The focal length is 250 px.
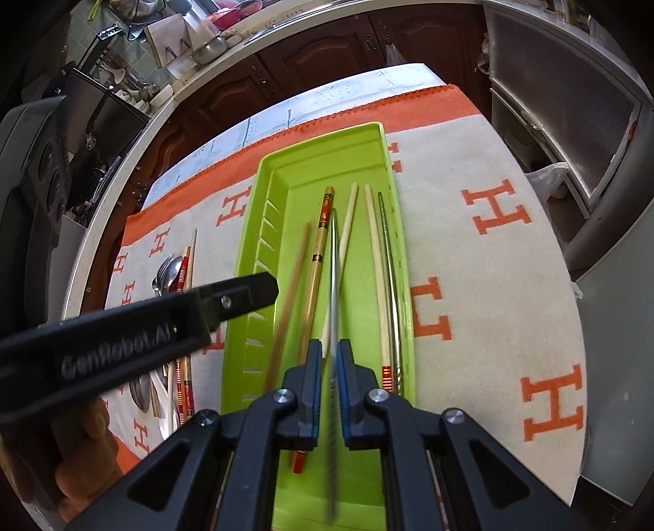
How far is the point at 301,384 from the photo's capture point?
8.8 centimetres

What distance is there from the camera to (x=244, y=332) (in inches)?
6.55

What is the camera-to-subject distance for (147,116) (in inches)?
23.21

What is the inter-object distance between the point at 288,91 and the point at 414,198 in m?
0.78

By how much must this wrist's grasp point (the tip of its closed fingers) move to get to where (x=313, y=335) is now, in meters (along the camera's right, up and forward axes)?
(-0.012, -0.004, 0.053)

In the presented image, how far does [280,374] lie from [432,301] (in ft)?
0.40

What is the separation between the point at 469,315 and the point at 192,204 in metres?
0.38

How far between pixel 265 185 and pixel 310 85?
72.5cm

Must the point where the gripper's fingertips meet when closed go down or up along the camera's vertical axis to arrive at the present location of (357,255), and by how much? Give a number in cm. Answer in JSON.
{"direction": "up", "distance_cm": 5.6}

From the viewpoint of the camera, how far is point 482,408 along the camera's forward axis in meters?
0.12

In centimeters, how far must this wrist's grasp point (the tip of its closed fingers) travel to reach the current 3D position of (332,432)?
6.9

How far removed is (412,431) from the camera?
61 mm

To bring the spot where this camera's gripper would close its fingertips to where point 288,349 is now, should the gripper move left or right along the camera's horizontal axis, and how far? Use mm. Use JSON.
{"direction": "left", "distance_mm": 31}

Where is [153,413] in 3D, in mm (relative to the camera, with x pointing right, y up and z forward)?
(-215, -164, 219)

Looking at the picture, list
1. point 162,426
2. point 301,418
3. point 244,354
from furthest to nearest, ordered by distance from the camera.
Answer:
point 162,426, point 244,354, point 301,418

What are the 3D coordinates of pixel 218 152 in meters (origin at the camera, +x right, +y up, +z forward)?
(-0.200, 0.237, 0.383)

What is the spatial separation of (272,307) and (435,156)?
0.20 meters

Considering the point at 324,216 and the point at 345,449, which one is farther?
the point at 324,216

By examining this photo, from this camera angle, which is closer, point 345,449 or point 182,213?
point 345,449

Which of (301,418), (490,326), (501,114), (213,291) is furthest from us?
(501,114)

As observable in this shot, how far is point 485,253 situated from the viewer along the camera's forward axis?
153 millimetres

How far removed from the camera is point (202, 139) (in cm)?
77.3

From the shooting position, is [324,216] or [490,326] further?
[324,216]

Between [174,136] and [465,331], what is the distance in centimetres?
96.4

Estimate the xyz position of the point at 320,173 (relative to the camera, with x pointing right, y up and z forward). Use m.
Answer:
(-0.007, 0.106, 0.229)

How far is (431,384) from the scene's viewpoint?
0.459 feet

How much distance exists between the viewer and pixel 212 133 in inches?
31.31
